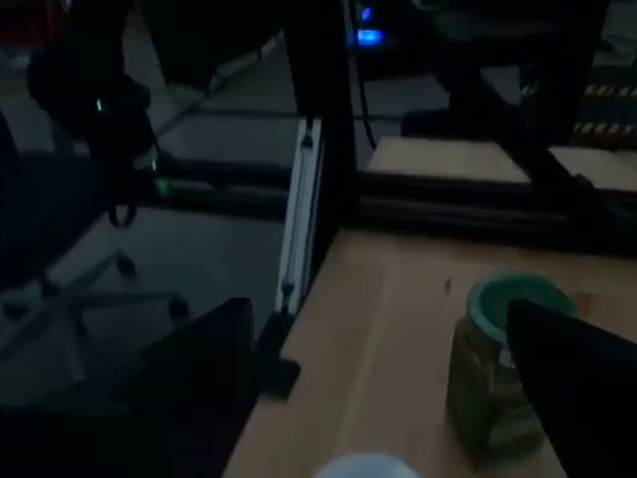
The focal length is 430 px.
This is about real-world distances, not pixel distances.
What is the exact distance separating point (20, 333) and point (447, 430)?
1520mm

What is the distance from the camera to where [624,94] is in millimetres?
2267

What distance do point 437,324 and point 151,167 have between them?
13.70 inches

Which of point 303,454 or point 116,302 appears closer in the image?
point 303,454

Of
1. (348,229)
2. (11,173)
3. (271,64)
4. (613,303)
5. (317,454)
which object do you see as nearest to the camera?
(317,454)

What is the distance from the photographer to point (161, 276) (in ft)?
5.38

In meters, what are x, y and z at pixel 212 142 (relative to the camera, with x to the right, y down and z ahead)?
(-0.594, -0.546, 2.505)

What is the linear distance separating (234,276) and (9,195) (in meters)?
0.69

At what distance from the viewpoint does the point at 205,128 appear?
2.69 meters

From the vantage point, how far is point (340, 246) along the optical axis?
0.39 meters

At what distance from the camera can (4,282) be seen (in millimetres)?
1000

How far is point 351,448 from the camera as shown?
24.7cm

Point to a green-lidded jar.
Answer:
[500,352]

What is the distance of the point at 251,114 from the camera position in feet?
9.05

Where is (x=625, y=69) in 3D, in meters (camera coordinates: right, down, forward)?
(1.891, -1.043, 2.531)

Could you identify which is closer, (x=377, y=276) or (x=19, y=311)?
(x=377, y=276)

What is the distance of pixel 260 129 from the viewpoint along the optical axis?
2.58m

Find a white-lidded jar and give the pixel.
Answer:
[362,468]

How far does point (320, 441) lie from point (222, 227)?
5.392 ft
